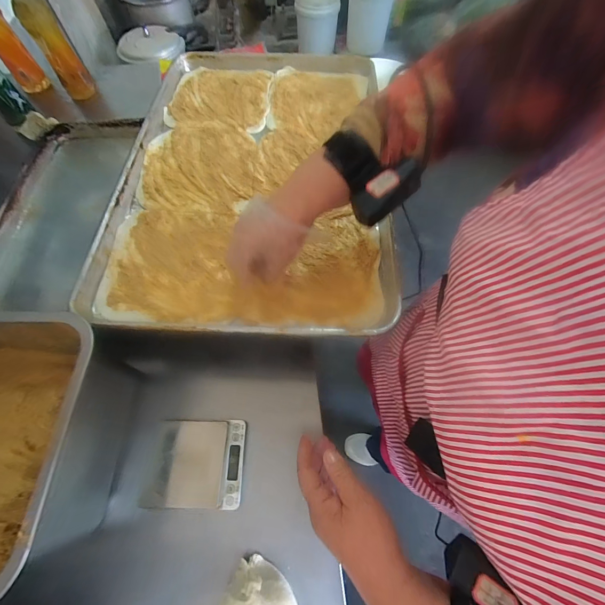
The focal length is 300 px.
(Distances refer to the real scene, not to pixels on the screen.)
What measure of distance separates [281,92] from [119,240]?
42.3 centimetres

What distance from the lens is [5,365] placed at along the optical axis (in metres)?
0.396

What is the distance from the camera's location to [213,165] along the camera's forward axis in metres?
0.501

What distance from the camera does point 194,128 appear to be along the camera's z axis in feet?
1.766

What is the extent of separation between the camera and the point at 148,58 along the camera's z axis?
4.203 ft

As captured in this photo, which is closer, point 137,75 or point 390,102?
point 390,102

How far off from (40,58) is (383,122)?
100.1 centimetres

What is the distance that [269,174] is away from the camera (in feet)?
1.607

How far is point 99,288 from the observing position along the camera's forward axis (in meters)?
0.393

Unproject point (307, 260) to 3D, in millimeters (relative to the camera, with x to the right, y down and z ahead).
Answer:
(7, -58, 411)

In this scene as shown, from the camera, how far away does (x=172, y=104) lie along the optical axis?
56.6 cm

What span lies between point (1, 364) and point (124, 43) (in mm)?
1543

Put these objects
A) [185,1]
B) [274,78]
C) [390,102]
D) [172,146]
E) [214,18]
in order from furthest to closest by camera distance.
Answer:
[214,18]
[185,1]
[274,78]
[172,146]
[390,102]

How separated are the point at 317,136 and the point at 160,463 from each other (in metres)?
0.571

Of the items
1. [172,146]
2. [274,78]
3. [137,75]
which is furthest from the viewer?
[137,75]

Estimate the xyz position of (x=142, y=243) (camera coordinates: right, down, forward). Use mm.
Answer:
(-230, -85, 428)

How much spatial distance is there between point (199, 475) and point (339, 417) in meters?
0.876

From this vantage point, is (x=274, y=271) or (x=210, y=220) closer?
(x=274, y=271)

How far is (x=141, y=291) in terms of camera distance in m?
0.391

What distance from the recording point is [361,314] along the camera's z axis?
37.9cm

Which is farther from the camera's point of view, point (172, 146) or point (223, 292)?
point (172, 146)

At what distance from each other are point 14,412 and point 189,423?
0.203 metres

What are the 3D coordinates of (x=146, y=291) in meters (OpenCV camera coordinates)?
(-0.205, -0.015, 0.391)
